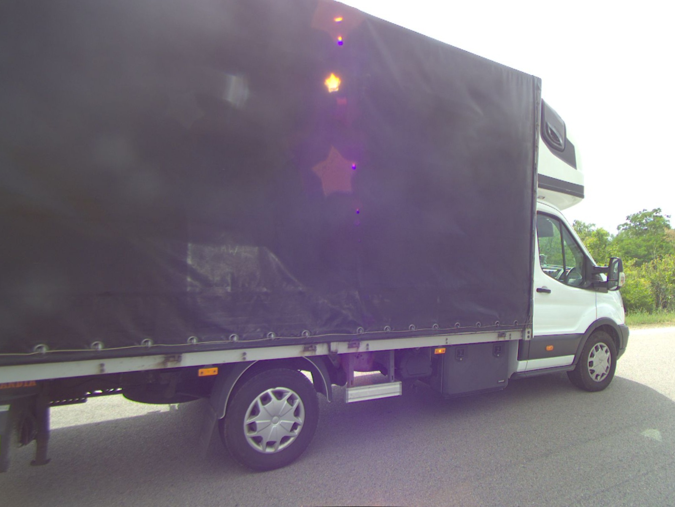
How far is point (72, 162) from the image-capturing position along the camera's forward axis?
7.25ft

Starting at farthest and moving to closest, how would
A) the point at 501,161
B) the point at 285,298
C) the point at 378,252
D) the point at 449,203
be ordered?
the point at 501,161 → the point at 449,203 → the point at 378,252 → the point at 285,298

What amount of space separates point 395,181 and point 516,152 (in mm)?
1639

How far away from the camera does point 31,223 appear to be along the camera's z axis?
2127mm

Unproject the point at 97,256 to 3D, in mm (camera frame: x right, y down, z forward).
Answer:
(-1253, 17, 2258)

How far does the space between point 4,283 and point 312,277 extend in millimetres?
1621

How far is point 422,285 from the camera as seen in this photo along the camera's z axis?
3283 mm

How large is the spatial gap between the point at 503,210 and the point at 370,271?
1568 millimetres

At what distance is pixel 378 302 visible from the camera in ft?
9.92

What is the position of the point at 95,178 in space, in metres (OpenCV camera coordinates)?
(-1.27, -0.38, 2.27)

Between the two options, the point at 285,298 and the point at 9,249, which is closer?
the point at 9,249

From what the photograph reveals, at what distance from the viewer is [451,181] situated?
340 centimetres

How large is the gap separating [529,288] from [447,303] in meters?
1.28

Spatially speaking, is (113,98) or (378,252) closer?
(113,98)

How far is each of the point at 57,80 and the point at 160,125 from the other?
0.49 metres

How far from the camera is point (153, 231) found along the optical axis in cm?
239

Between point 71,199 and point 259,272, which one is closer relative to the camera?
point 71,199

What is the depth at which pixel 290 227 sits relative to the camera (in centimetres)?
278

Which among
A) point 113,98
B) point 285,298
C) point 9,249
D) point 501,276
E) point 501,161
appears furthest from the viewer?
point 501,276

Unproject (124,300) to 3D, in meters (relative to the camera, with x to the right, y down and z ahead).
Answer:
(-1.13, 0.24, 2.29)

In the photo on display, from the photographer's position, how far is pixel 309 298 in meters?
2.81

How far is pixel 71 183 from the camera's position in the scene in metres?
2.23

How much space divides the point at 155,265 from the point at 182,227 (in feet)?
0.82
